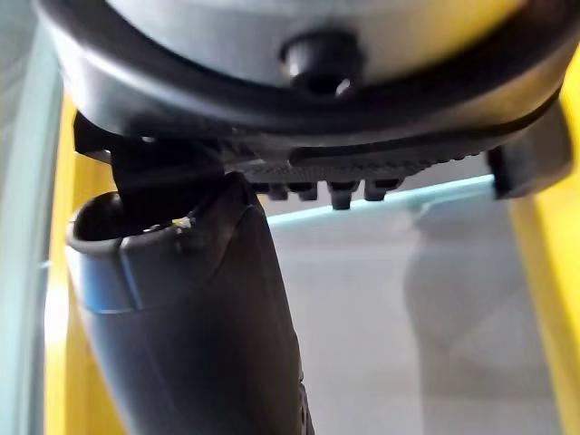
Q1. Tell me if the spot at 121,26 is farther away than the spot at 295,403. Write 1 for yes and 0 for no.
A1. 0

Q2. Tell me if the spot at 254,164 is farther away than the spot at 127,69. Write 1 for yes and 0 for no.
A2. 1

Q3. how far is it the spot at 295,403 to the spot at 502,140
[cm]
A3. ~9.5 centimeters

Q4. The spot at 205,202 to the spot at 121,26, how far? [cm]
A4. ~3.8 centimeters

Q5. Let me know whether the spot at 502,140 is farther from the camera than 3.6 centimeters. Write 1 for yes and 0 for no.
A5. 1

Q6. Is the spot at 205,202 less than 3 centimeters out from the lens? Write 1 for yes and 0 for no.
A6. 0

Q7. I'm wondering how far the spot at 127,69 is from the spot at 254,164. [cm]
A7. ~3.6 centimeters

